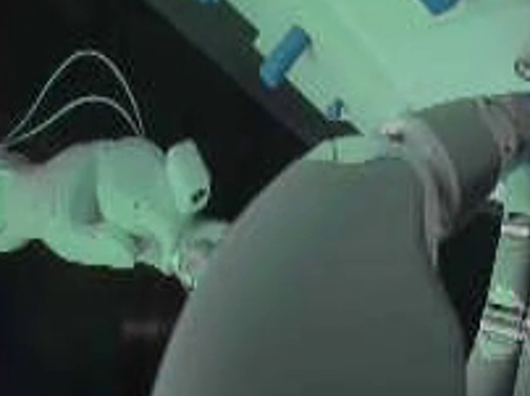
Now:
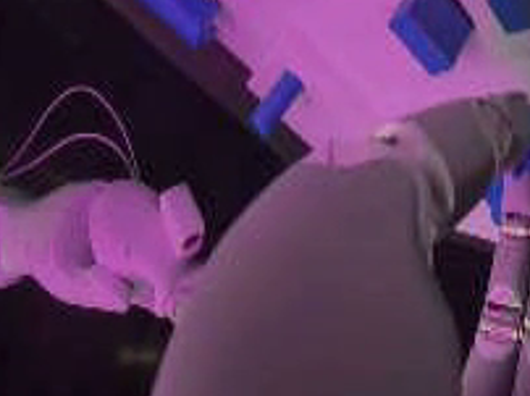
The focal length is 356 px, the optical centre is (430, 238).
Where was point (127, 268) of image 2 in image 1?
[134, 224]
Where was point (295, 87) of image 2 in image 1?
[301, 42]
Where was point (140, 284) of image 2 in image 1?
[147, 240]
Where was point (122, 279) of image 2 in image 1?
[128, 235]
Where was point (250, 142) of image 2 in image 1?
[255, 105]
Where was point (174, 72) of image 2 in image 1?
[180, 34]
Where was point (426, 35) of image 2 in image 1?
out of view
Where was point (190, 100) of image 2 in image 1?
[196, 63]
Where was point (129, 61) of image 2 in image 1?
[136, 24]
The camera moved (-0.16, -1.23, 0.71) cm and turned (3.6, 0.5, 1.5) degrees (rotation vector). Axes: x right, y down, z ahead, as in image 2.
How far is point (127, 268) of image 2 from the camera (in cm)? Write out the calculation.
In image 1: (134, 224)
Lens distortion: too large to triangulate
Depth: about 25.8 cm
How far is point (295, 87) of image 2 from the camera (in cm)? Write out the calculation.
In image 1: (301, 42)
Lens distortion: too large to triangulate
Depth: about 21.5 cm
